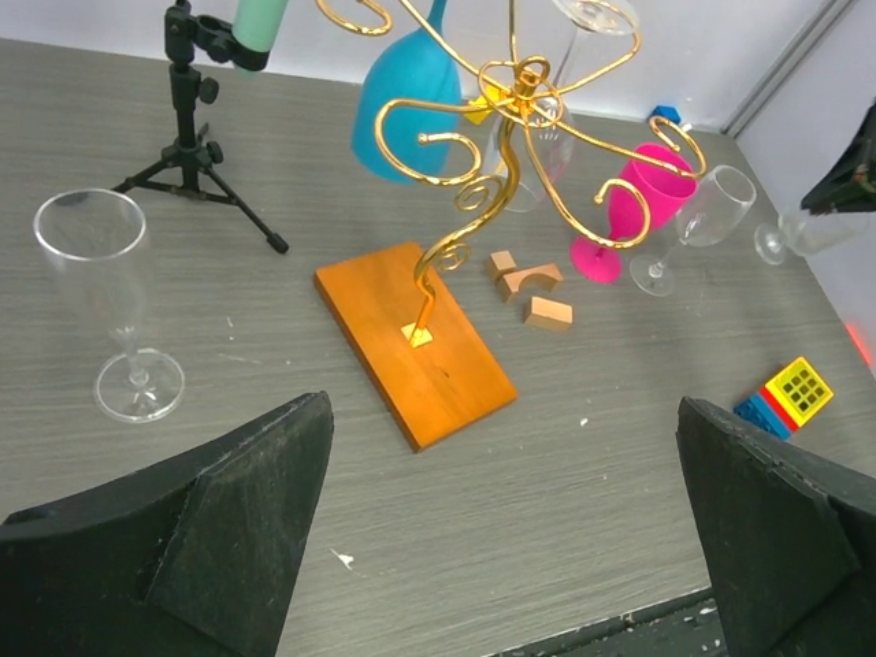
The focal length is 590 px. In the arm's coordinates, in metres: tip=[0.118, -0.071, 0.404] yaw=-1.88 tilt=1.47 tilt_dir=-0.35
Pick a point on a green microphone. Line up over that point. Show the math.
Green microphone: at (253, 44)
Where the gripper would land: (331, 622)
Error right in the picture: about -0.144 m
Error up in the picture: about 0.379 m
Picture right, in the arm's axes = (cos(yaw), sin(yaw)) = (cos(-1.88), sin(-1.88)) = (-0.304, -0.953)
Picture up, in the arm's axes = (-sin(yaw), cos(yaw)) = (0.953, -0.304)
Move = error right * picture right + error up * picture up = -0.144 * (-0.304, -0.953) + 0.379 * (0.953, -0.304) = (0.405, 0.022) m
Target = tip + move = (0.118, -0.071) + (0.405, 0.022) = (0.523, -0.049) m
Distance to move = sqrt(0.405^2 + 0.022^2) = 0.406 m
Lined up before the move (within 0.02 m)? 0.406 >= 0.02, so no
